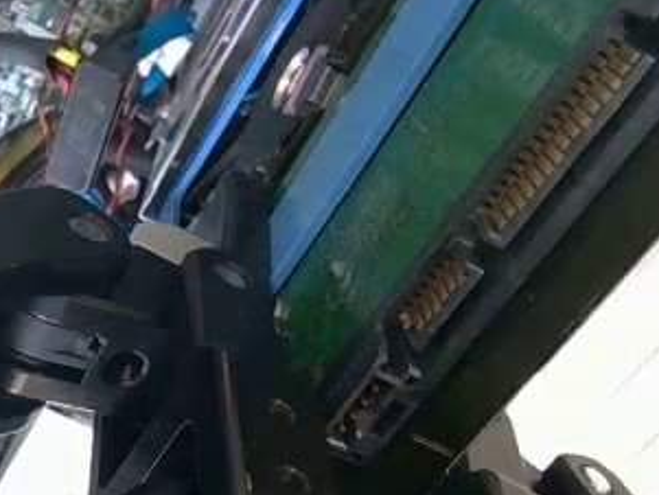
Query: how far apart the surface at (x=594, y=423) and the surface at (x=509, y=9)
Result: roughly 36.7 centimeters
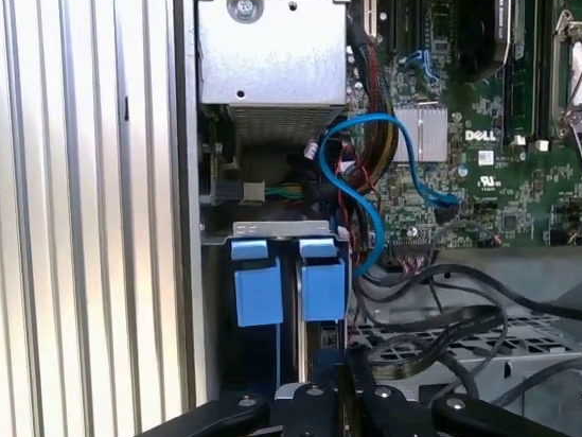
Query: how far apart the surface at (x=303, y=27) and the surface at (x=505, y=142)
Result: roughly 23.4 centimeters
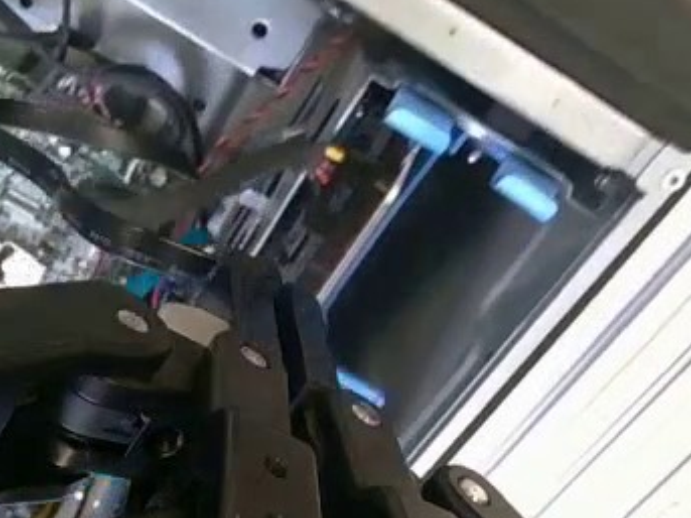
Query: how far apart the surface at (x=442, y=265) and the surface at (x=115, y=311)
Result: roughly 19.5 centimeters
